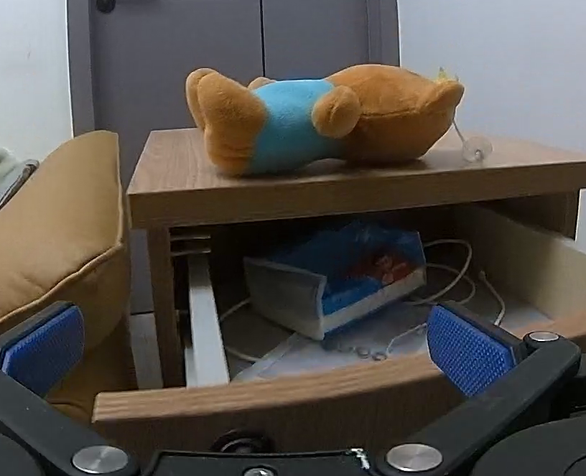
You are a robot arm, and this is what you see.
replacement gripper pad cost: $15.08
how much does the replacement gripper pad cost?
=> the replacement gripper pad costs $15.08.
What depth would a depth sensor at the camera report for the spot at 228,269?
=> 0.499 metres
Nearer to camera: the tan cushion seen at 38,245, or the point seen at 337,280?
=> The tan cushion
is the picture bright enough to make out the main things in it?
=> yes, it's lit well enough to see the main things, though the inside of the drawer is a bit shadowy.
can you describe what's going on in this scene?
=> a gripper is facing a piece of wooden furniture with its drawer pulled open, showing a blue and white package and some white cables inside. an orange and light blue plush toy is lying on top. there's tan padded furniture on the left and a grey door behind.
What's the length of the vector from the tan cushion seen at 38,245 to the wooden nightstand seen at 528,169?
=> 0.365 metres
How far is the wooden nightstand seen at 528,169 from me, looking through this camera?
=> 0.402 metres
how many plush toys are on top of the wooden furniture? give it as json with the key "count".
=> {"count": 1}
